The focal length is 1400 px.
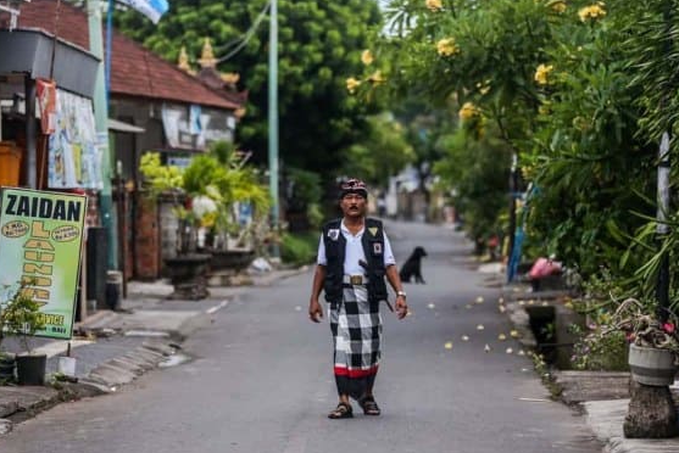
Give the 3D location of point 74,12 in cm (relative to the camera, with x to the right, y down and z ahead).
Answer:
(-675, -546, 3572)

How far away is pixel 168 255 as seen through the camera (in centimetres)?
3294

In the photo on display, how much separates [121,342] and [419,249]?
56.2 ft

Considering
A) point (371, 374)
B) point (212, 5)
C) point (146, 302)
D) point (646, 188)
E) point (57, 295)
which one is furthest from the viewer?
point (212, 5)

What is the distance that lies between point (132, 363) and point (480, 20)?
25.6ft

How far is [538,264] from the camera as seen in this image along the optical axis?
2873cm

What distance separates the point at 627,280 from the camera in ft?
51.7

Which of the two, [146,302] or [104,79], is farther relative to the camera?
[146,302]

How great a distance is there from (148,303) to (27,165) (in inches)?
404

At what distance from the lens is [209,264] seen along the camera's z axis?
3325 cm

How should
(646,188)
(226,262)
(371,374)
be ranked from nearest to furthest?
(371,374) → (646,188) → (226,262)

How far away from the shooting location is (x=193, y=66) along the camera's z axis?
4718 cm

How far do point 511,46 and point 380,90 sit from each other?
4.15m

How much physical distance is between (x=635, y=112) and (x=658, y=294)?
311 centimetres

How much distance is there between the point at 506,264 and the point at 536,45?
17570mm

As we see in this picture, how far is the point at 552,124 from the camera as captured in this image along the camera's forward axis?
17.3m

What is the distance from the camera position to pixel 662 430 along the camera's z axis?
10.8 meters

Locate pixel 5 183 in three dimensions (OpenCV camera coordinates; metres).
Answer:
(-4.16, -0.54, 17.47)

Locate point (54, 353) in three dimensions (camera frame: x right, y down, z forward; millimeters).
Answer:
(-3384, 1511, 16651)

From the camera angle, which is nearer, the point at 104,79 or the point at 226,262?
the point at 104,79

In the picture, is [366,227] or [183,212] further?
[183,212]

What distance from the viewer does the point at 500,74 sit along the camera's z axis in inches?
834

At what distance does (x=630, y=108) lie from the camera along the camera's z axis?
51.9 feet
